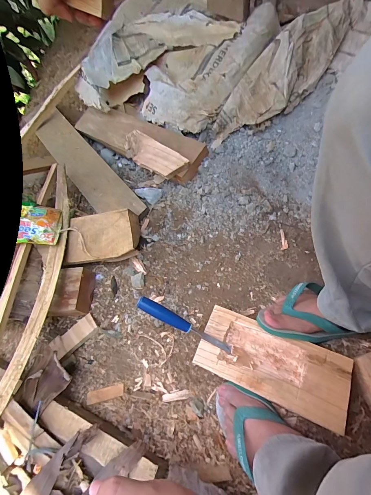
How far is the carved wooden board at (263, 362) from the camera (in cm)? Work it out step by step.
Opposite edges: (200, 340), (348, 404)
Real size ≈ 29.3 cm
Size in pixels = √((348 − 200)² + (404 − 340)²) = 161 px
Focal length ≈ 270 px
Distance from the camera = focal length × real size ÷ size in pixels = 270 × 29.3 ÷ 161 = 49.1 cm
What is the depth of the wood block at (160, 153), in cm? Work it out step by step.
Opposite edges: (126, 136), (186, 169)
Real size ≈ 19.9 cm
Size in pixels = √((186 − 126)² + (169 − 136)²) = 68 px
Distance from the camera = focal length × real size ÷ size in pixels = 270 × 19.9 ÷ 68 = 79.0 cm
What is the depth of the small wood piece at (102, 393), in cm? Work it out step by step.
Opposite edges: (86, 399), (123, 388)
Real size ≈ 8.3 cm
Size in pixels = √((123 − 86)² + (399 − 388)²) = 39 px
Distance from the camera = focal length × real size ÷ size in pixels = 270 × 8.3 ÷ 39 = 57.5 cm
